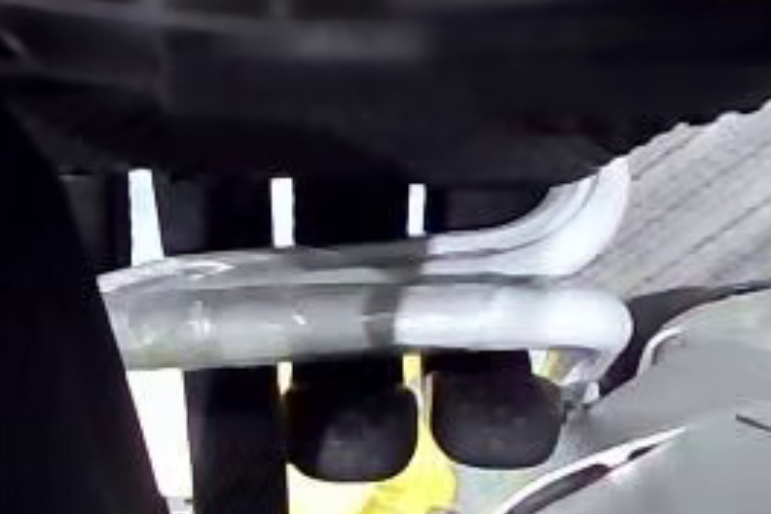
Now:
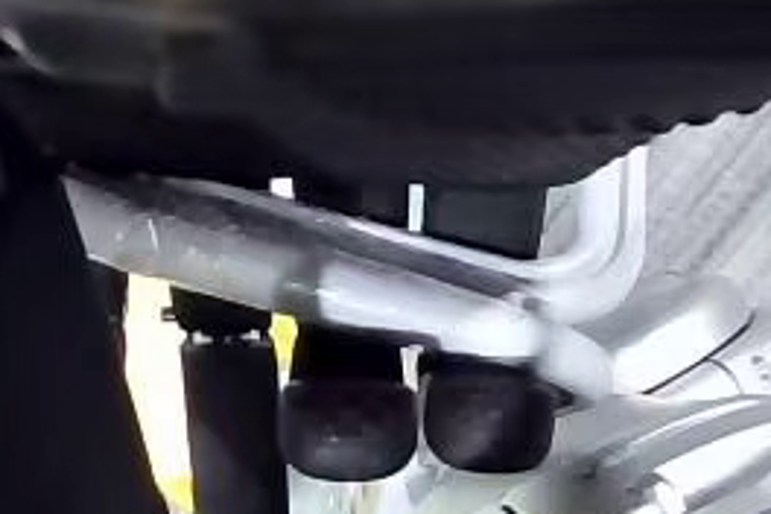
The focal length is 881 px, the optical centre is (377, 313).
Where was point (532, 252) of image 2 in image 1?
moved
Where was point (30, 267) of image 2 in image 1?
on the gripper
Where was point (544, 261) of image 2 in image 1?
moved
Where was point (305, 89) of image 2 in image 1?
on the gripper
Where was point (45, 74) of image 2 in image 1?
on the gripper
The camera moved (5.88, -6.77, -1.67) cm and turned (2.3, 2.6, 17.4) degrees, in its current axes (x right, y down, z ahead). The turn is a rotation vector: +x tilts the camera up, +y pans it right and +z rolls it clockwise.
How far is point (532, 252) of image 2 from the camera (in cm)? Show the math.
In image 1: it moved, so can't triangulate
Estimated depth ≈ 10.0 cm
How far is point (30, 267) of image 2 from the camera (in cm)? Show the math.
In image 1: it moves with the camera, so can't triangulate
Estimated depth ≈ 6.2 cm
